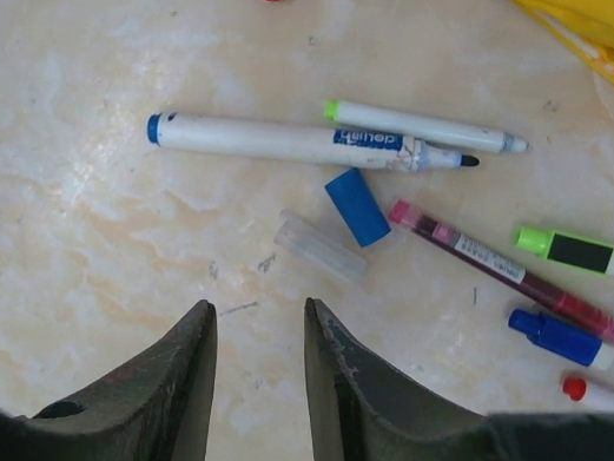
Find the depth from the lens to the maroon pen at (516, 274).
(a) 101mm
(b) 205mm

(b) 205mm

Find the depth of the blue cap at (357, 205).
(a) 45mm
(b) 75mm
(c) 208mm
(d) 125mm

(c) 208mm

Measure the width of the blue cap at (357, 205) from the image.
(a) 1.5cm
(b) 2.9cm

(a) 1.5cm

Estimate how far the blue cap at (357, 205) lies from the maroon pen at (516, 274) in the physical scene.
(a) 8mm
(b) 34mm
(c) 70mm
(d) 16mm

(c) 70mm

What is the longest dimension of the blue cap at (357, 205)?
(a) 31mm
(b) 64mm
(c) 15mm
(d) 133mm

(a) 31mm

